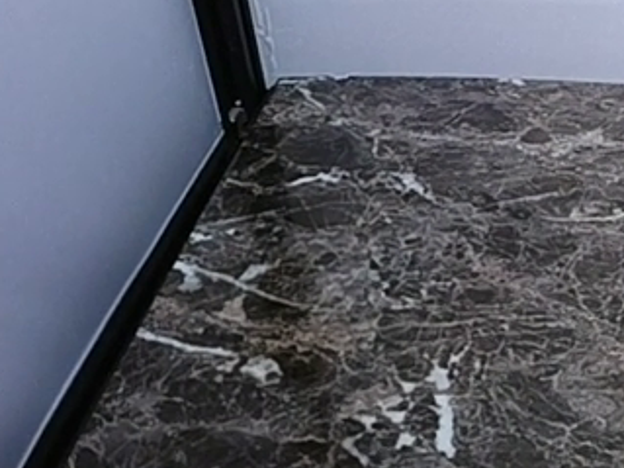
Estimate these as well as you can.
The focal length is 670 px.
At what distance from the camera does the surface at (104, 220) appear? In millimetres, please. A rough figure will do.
346
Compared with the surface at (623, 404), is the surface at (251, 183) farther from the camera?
yes
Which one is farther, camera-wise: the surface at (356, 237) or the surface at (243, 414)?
surface at (356, 237)
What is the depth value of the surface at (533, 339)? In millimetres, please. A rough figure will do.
249
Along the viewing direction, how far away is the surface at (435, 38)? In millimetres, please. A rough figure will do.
432
